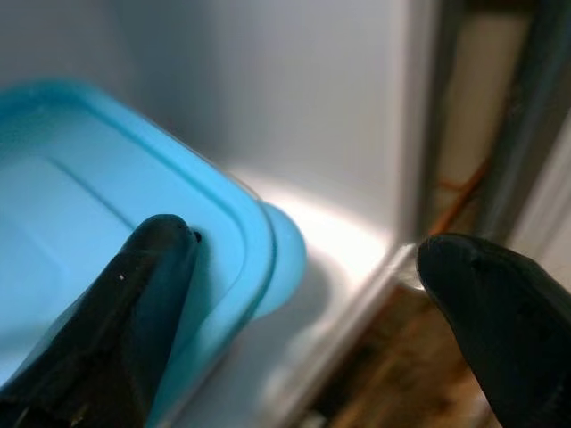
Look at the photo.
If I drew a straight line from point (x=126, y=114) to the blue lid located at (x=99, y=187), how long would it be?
About 4 centimetres
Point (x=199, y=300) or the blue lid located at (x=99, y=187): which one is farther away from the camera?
The blue lid located at (x=99, y=187)
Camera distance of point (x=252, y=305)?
About 10 centimetres
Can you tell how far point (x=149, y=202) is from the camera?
About 12 centimetres
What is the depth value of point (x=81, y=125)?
About 15 centimetres
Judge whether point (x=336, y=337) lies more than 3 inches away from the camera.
Yes
